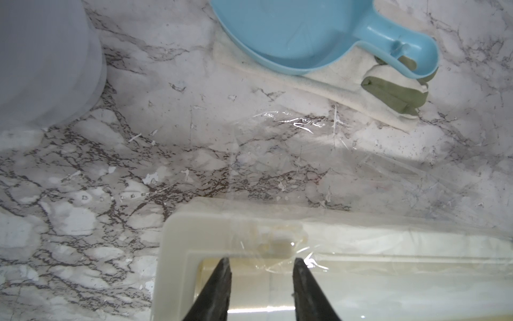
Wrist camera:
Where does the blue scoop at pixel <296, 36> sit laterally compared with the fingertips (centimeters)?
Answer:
3.7 cm right.
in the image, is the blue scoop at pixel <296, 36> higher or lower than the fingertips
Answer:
Higher.
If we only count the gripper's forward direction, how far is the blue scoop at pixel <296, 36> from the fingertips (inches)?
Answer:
5.8 in.
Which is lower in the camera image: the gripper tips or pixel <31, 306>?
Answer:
Pixel <31, 306>.
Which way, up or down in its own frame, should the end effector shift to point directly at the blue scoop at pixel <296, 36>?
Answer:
Up.
